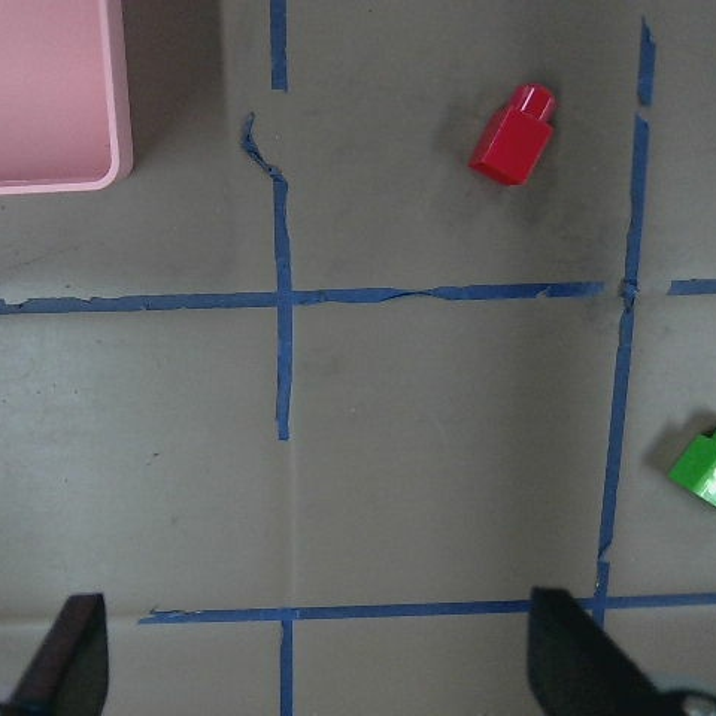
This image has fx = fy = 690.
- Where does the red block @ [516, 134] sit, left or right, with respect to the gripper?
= right
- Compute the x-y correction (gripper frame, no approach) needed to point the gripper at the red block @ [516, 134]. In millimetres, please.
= 143 to the right, 164 up
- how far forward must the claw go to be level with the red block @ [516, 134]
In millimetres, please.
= 286
